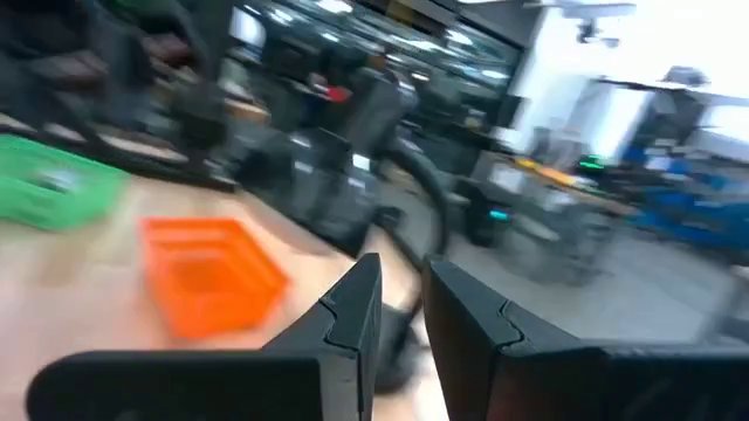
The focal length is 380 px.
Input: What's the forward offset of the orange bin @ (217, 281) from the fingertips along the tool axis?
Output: 11.1 in.
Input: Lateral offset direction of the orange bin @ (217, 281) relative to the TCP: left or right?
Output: Left.
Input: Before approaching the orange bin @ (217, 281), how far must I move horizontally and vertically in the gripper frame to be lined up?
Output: 7.4 in left, 6.8 in down.
